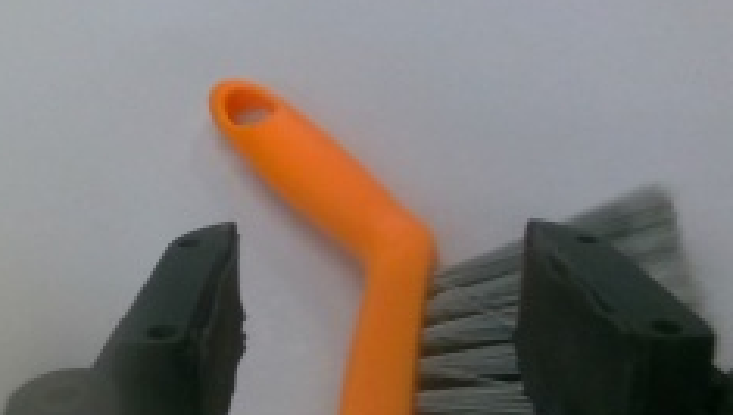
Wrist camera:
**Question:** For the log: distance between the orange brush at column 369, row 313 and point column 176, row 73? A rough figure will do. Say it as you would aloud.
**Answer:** six inches

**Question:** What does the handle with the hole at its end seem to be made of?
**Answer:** Smooth plastic

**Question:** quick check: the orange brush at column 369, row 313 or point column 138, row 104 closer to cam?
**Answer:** the orange brush at column 369, row 313

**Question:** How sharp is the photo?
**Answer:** The photo is somewhat soft and blurry, with little fine detail.

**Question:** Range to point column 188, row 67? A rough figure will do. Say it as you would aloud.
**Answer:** eleven inches

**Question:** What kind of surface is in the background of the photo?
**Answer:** A plain, pale surface

